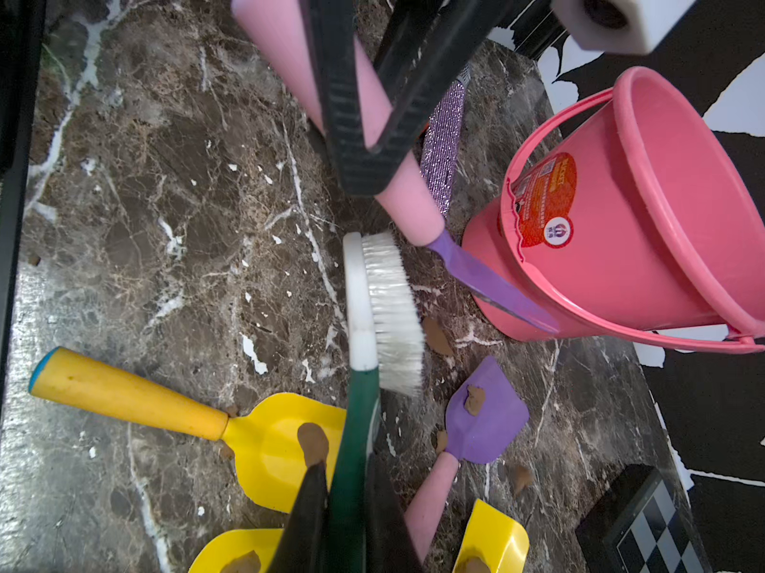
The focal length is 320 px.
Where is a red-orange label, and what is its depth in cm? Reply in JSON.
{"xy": [543, 189], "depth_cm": 27.6}
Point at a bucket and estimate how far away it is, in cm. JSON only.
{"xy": [623, 231], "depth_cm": 22.1}
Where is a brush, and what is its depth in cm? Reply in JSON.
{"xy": [384, 325], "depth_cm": 12.2}
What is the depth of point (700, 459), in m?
0.456
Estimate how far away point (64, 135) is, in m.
0.226
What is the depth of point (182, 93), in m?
0.274
